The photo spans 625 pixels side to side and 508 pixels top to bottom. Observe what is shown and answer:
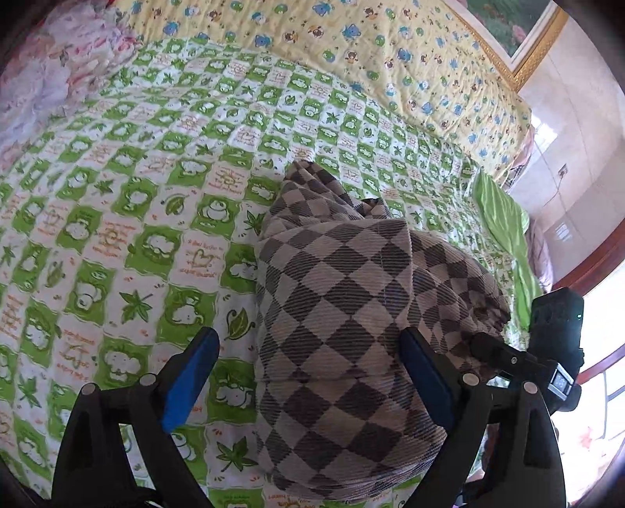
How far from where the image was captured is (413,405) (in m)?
0.087

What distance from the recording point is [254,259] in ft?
0.641

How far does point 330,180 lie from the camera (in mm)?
224

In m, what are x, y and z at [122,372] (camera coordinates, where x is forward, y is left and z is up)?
(0.107, 0.117, -0.070)

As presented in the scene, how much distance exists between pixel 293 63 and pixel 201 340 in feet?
1.640

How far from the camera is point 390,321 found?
0.106 meters

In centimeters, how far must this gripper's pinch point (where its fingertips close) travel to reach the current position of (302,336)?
2.4

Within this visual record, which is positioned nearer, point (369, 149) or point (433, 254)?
point (433, 254)

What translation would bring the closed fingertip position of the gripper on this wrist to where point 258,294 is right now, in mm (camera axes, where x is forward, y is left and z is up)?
(29, 33, 13)

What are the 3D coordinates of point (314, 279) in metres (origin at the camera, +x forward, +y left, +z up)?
(0.121, -0.003, -0.008)

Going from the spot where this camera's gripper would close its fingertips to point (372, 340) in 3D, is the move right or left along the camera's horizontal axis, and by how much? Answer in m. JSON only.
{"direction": "right", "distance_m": 0.029}

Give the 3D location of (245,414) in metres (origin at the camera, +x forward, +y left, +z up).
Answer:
(0.131, 0.040, -0.099)

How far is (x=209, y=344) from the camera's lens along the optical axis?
0.097 meters

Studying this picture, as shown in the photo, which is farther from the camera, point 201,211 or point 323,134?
point 323,134

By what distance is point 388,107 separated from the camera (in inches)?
18.13

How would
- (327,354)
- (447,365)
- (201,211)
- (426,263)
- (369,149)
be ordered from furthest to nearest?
(369,149), (201,211), (426,263), (327,354), (447,365)

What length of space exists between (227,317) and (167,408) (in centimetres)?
10.4

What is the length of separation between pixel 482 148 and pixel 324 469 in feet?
2.761

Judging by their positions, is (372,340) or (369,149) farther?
(369,149)

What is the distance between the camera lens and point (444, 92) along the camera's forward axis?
419 mm

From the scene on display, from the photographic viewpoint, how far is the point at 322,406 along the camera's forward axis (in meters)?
0.089

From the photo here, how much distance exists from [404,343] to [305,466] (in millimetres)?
72

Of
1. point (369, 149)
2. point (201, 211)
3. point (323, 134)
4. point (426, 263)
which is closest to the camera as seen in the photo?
point (426, 263)

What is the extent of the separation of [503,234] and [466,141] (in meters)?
0.289

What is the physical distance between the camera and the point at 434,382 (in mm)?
71

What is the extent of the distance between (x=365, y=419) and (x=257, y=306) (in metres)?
0.112

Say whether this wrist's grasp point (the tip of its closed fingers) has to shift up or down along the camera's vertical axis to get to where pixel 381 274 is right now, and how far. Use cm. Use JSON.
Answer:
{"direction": "up", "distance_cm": 2.9}
